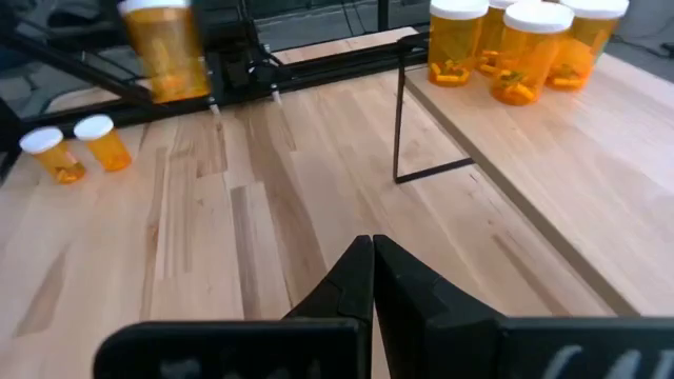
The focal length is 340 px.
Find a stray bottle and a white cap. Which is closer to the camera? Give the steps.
Stray bottle: at (43, 143), depth ~ 43.2 cm
White cap: at (541, 17), depth ~ 23.6 cm
Comparison: 23.6 < 43.2
Answer: white cap
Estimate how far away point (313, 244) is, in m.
0.371
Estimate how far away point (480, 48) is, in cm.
31.3
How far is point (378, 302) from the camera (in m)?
0.091
